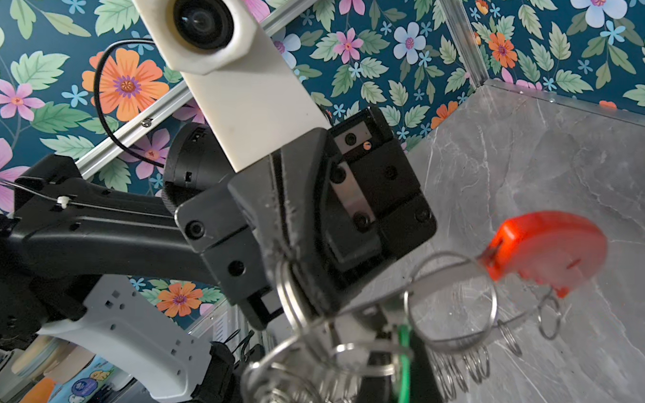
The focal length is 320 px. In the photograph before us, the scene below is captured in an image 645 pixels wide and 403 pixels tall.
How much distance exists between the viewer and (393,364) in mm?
81

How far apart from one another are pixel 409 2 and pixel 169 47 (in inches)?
28.08

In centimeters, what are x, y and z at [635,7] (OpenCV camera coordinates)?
(42.3, -24.5, 33.9)

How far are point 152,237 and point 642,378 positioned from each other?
462mm

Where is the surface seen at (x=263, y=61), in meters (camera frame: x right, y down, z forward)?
(-0.024, -0.056, 0.140)

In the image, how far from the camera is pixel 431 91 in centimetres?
77.9

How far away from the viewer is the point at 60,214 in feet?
0.967

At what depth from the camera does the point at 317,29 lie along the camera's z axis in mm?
670

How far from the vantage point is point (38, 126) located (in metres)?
0.665

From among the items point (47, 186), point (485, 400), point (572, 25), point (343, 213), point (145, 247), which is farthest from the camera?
point (572, 25)

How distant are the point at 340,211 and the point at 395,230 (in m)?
0.036

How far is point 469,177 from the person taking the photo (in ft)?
1.910

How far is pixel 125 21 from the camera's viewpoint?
61.5 centimetres

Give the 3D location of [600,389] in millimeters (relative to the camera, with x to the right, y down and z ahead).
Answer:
(282, 181, 296)

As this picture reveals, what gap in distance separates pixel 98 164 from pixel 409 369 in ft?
2.477

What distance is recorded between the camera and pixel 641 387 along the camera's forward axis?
274mm

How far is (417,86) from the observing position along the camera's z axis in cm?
76.8

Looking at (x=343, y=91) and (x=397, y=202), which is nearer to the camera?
(x=397, y=202)

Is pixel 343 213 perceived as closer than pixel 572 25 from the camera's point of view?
Yes

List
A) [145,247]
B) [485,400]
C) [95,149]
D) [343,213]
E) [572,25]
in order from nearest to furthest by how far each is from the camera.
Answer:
1. [343,213]
2. [145,247]
3. [485,400]
4. [572,25]
5. [95,149]

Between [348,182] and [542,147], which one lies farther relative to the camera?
[542,147]

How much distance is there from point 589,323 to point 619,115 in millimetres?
345

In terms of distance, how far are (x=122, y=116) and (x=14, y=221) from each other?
44.4 cm
